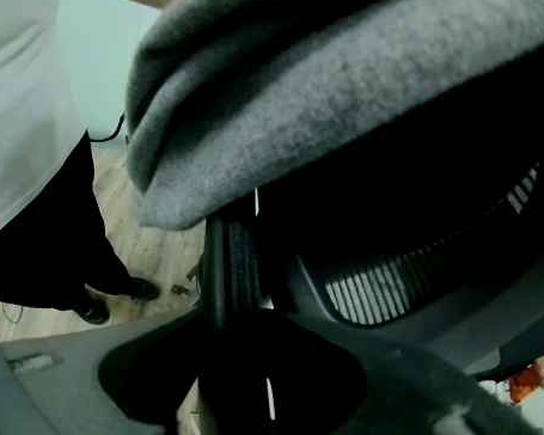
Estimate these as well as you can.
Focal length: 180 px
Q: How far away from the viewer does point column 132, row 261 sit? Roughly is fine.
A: Point column 132, row 261 sits about 91 cm away.
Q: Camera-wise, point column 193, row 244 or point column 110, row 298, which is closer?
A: The nearer one is point column 110, row 298.
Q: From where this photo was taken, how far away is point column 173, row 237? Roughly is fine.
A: 114 cm or so.
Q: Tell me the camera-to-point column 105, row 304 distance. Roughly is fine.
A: It's 71 cm away.
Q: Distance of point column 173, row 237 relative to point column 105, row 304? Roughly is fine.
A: They're about 63 cm apart.
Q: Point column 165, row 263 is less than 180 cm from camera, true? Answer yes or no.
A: Yes.
